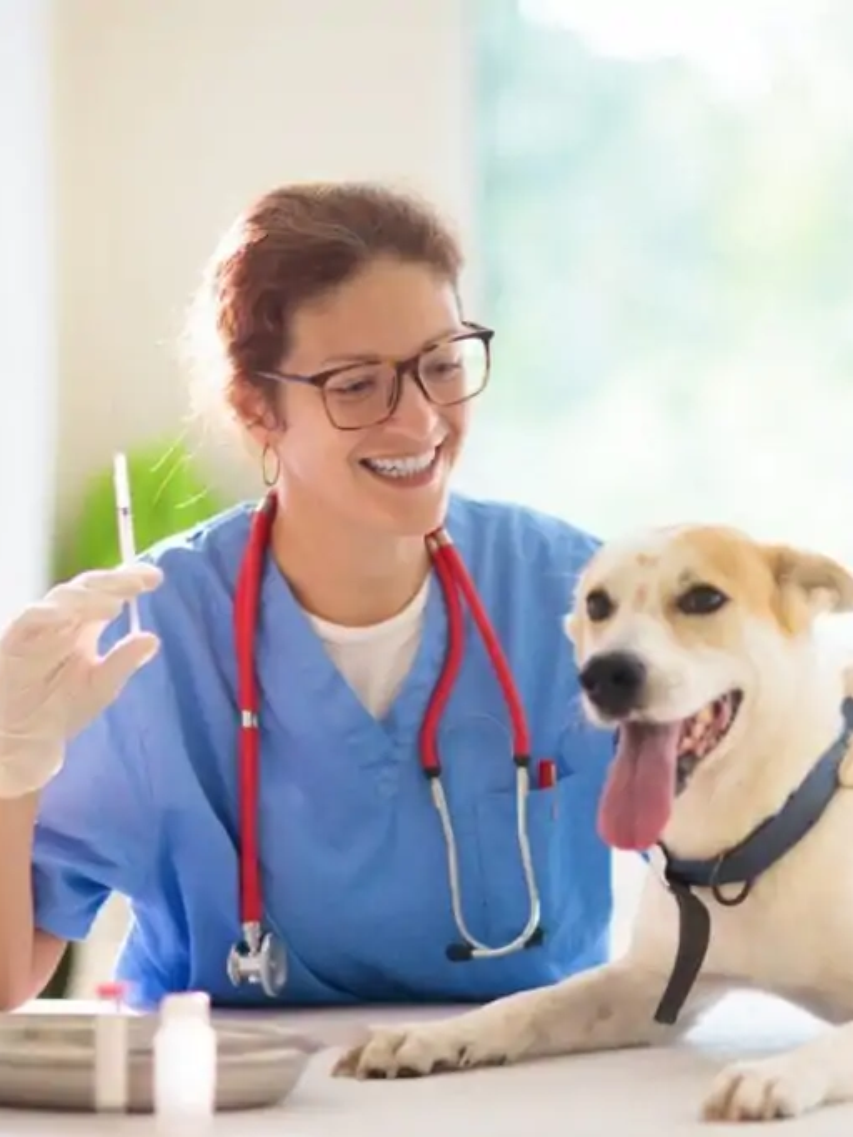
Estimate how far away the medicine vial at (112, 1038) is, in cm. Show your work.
Edges: (111, 980), (110, 1112)
Real span: about 6.9 cm
Span in pixels = sqrt((111 - 110)^2 + (1112 - 980)^2) = 132 px
Focal length: about 4210 px
Distance = focal length * real span / span in pixels = 4210 * 6.9 / 132 = 220.1 cm
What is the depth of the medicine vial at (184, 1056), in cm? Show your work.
Edges: (184, 992), (184, 1136)
Real span: about 7.5 cm
Span in pixels = 1136 - 992 = 144 px
Distance = focal length * real span / span in pixels = 4210 * 7.5 / 144 = 219.3 cm
